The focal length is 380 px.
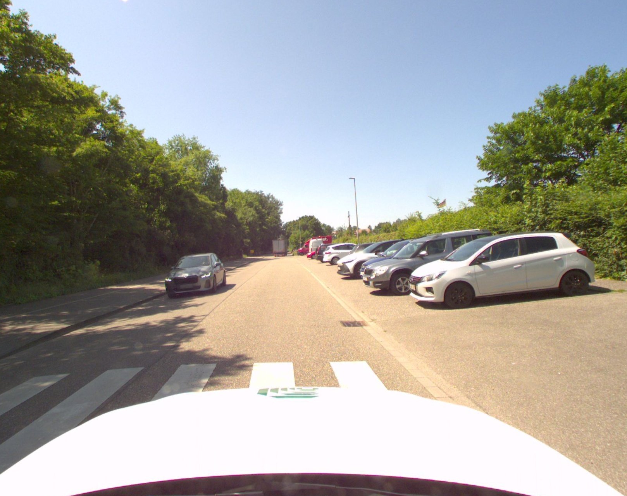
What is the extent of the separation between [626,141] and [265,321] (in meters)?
15.2

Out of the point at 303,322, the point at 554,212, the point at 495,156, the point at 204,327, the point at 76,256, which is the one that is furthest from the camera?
the point at 495,156

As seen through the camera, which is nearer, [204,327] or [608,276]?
[204,327]

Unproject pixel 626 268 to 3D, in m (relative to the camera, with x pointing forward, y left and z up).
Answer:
(9.80, -7.50, -0.49)

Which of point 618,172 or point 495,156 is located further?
point 495,156

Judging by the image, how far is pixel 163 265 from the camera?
34.3 m

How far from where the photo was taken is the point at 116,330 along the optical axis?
771 centimetres

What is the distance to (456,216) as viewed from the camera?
63.6 ft

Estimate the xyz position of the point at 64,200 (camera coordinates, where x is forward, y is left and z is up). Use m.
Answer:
(17.51, 12.34, 2.32)

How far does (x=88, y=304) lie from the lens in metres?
11.7

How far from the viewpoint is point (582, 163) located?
65.6 feet

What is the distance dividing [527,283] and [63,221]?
21.8m

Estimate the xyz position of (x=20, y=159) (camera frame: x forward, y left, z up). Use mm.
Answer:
(12771, 10690, 3164)

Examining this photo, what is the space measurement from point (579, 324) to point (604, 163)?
12792 mm

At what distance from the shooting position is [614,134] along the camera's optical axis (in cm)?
1611

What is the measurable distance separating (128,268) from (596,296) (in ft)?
82.5

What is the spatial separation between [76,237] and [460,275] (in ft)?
68.2

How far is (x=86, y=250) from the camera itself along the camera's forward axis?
21370mm

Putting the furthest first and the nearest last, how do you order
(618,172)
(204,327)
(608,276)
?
(618,172), (608,276), (204,327)

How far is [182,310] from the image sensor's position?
983 centimetres

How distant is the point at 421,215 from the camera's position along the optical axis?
27.3 metres

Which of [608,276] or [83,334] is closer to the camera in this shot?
[83,334]

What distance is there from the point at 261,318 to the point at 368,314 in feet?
7.88
